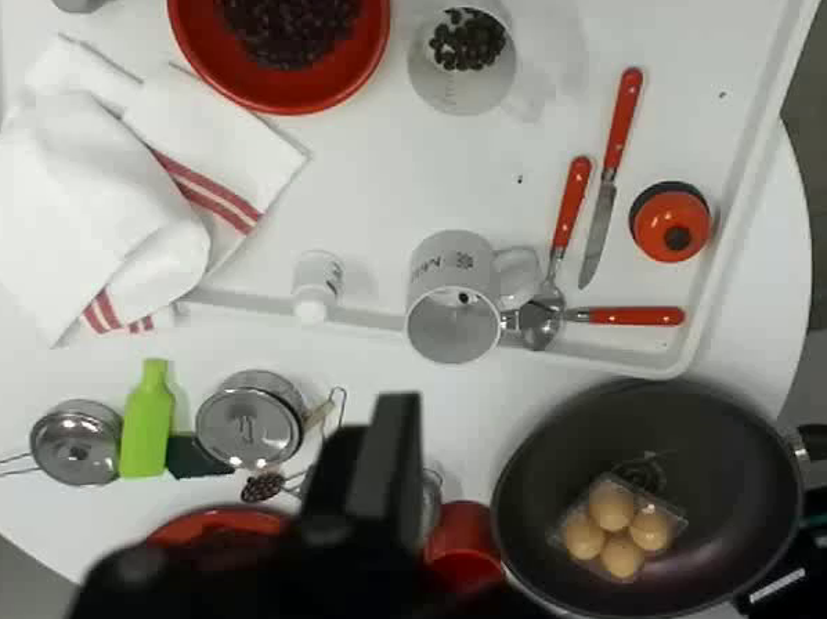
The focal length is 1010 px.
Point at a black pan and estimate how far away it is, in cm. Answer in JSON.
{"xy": [743, 460], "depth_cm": 103.5}
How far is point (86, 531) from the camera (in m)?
1.09
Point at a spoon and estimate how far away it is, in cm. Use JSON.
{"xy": [569, 202], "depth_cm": 87.9}
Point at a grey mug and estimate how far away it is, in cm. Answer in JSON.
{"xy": [448, 271], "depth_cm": 85.1}
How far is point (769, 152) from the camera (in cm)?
86.7
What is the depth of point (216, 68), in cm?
77.4
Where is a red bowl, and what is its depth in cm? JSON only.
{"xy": [197, 14], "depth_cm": 76.2}
